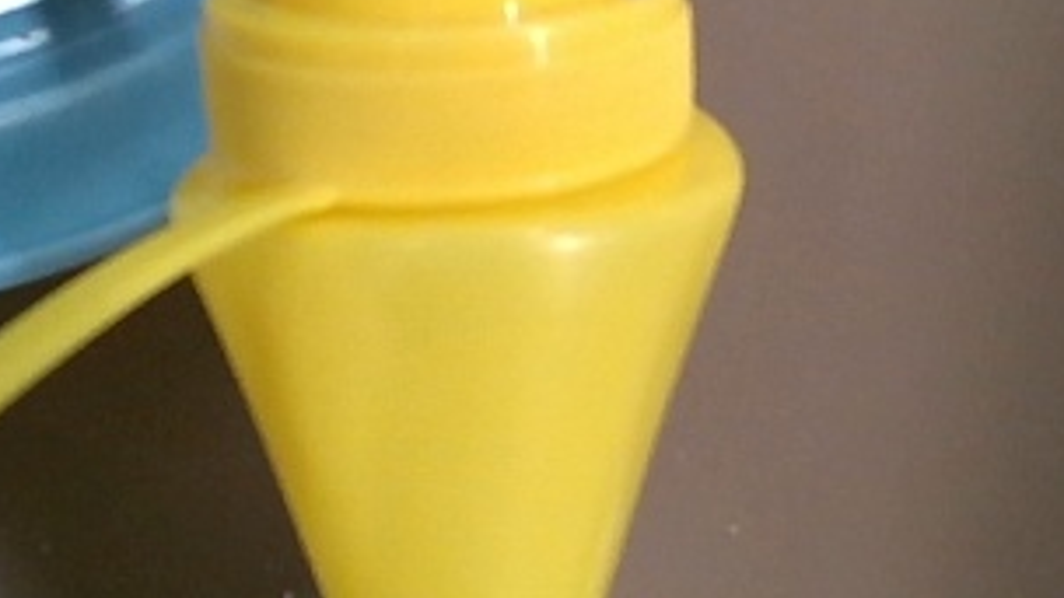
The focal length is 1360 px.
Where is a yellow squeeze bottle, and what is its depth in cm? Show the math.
Position in the image: (453, 347)
Edges: (231, 357), (735, 198)
Size in the image = √((735 − 231)² + (357 − 198)²) = 528 px
Real size ≈ 4.2 cm
Distance from the camera = focal length × real size ÷ size in the image = 1360 × 4.2 ÷ 528 = 10.8 cm
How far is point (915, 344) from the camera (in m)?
0.276
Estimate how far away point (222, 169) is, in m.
0.105
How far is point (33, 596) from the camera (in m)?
0.172
